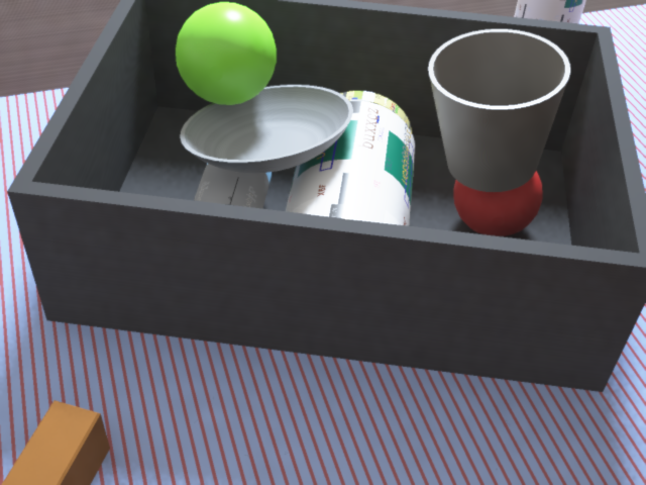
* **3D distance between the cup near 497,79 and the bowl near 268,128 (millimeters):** 170
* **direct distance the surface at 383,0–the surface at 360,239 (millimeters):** 641
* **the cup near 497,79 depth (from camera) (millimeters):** 602
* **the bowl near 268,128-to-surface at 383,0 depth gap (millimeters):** 424
